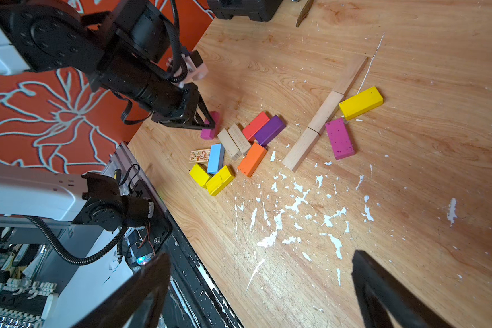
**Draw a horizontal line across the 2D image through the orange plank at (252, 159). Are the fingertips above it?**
No.

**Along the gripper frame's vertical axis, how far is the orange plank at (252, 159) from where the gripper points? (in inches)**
Shift 3.4 in down.

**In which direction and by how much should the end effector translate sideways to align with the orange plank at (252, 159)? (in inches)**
Should be 0.8 in to the left.

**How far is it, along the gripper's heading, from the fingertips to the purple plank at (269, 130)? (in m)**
About 0.291 m along the axis.

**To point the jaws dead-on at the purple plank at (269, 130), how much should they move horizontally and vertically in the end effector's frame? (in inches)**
Shift 0.5 in to the right and 1.7 in down.

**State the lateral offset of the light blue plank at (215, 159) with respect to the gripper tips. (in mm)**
Looks like 102 mm to the left.

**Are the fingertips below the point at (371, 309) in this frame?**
No.

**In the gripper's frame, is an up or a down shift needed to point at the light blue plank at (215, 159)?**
Move the gripper down.

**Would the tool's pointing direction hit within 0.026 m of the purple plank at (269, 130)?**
No.

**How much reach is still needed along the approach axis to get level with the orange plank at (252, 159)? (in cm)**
The orange plank at (252, 159): 26.4 cm.

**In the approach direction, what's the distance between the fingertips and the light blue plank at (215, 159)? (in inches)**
11.7 in ahead.

